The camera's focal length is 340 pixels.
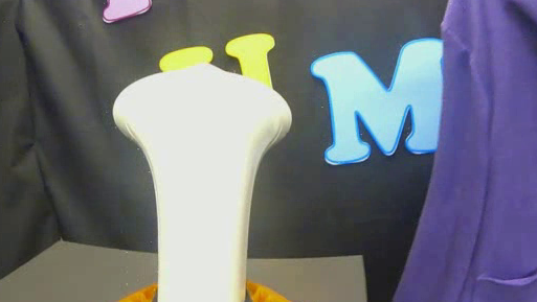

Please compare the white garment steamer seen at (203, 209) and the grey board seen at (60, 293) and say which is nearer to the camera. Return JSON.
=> {"estimate": "white garment steamer"}
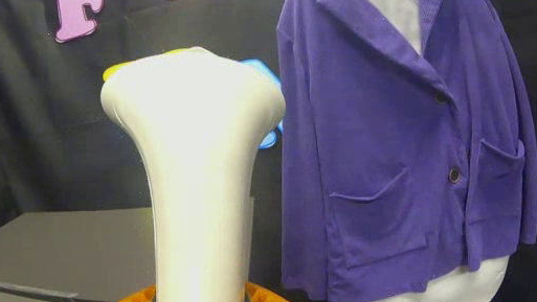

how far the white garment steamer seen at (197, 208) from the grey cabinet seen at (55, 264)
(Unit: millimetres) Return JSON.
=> {"estimate_mm": 416}
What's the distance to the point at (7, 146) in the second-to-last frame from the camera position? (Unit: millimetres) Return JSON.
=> {"estimate_mm": 817}
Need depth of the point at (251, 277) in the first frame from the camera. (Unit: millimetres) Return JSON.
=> {"estimate_mm": 426}
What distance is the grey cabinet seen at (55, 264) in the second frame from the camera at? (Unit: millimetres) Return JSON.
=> {"estimate_mm": 390}
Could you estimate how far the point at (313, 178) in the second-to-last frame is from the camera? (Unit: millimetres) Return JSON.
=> {"estimate_mm": 886}
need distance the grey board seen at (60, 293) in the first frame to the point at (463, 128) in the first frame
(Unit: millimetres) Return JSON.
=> {"estimate_mm": 540}
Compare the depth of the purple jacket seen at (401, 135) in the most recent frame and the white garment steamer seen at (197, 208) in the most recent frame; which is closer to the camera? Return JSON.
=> {"estimate": "white garment steamer"}
